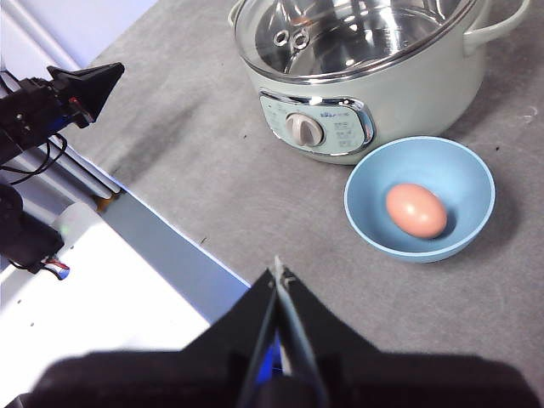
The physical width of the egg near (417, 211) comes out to forty-two millimetres.
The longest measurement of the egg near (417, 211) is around fifty-nine millimetres.
